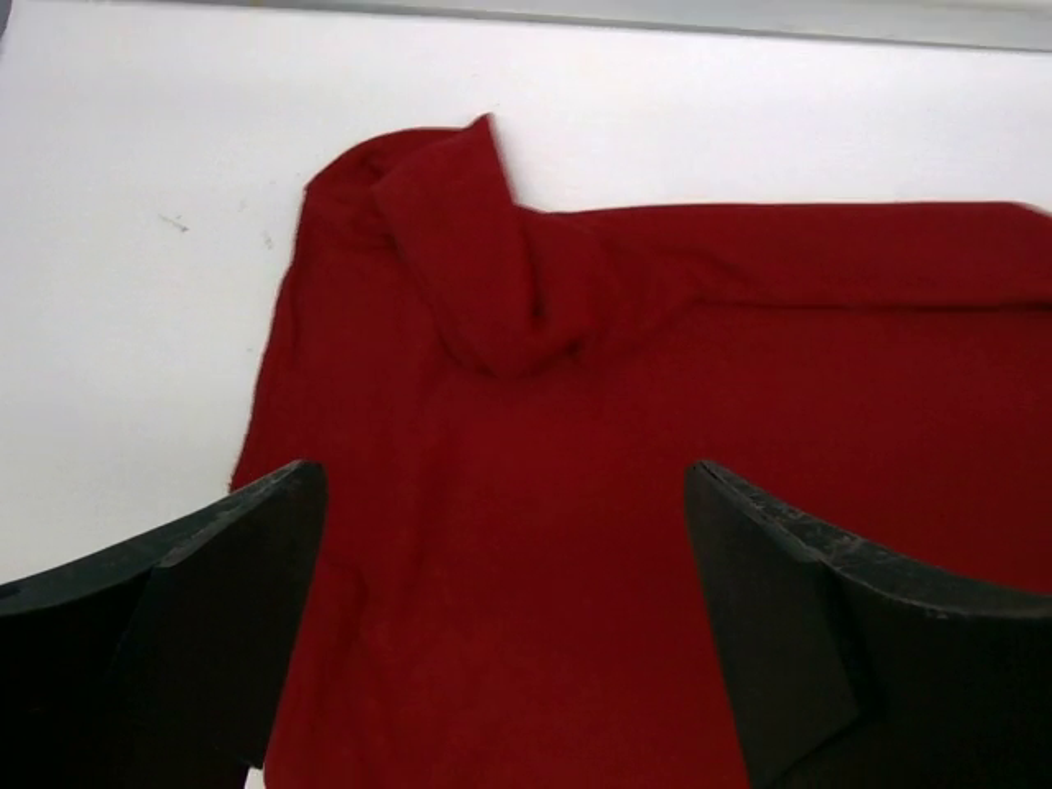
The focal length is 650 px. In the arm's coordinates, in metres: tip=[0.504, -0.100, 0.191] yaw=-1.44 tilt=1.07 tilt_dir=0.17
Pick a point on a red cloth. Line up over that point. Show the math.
Red cloth: pixel (505, 377)
Where the gripper would land: (542, 496)
Offset right in the picture ≈ -0.017 m
Offset up in the picture ≈ 0.057 m
Picture right, in the arm's axes = (cos(yaw), sin(yaw)) = (cos(-1.44), sin(-1.44)) = (0.130, -0.991)
Picture up, in the arm's axes = (-sin(yaw), cos(yaw)) = (0.991, 0.130)
Move = offset right × picture right + offset up × picture up = -0.017 × (0.130, -0.991) + 0.057 × (0.991, 0.130) = (0.054, 0.024) m
Goal = tip + move = (0.504, -0.100) + (0.054, 0.024) = (0.558, -0.076) m
Distance to move = √(0.054² + 0.024²) = 0.059 m
Lined up to begin with (within 0.02 m)? 0.059 ≥ 0.02, so no
